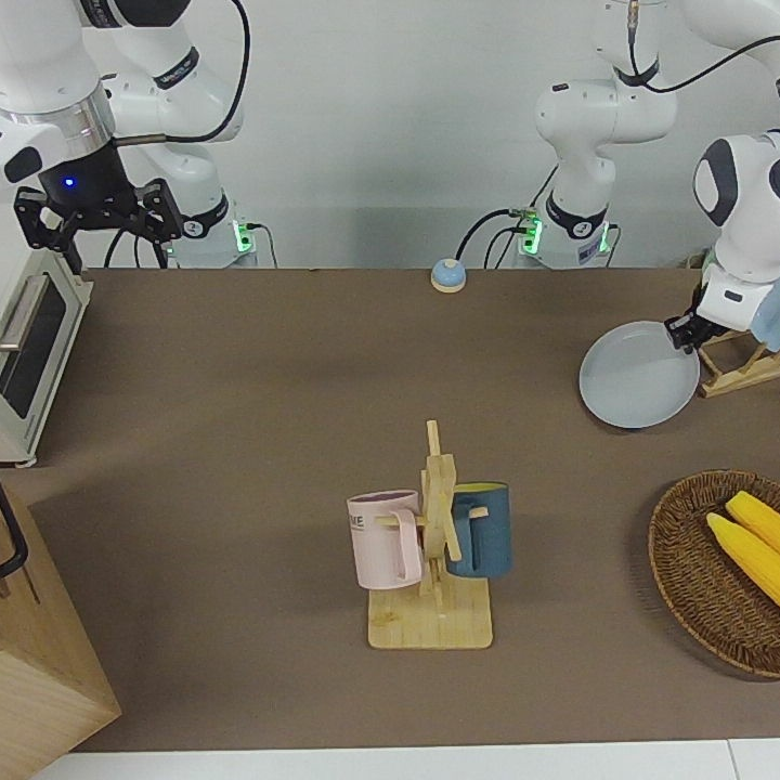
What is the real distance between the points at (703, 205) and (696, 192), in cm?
3.0
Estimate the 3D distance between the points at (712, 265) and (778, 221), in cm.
11.8
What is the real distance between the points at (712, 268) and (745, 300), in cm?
5.8
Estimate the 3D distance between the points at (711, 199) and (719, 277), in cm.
9.8
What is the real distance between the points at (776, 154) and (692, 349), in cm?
34.4
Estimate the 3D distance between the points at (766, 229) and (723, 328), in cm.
26.3
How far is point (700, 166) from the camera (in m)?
0.84
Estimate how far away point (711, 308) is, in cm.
83.8
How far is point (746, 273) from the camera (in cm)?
81.7
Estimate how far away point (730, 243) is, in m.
0.81
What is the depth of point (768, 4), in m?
0.79
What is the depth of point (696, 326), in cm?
95.8
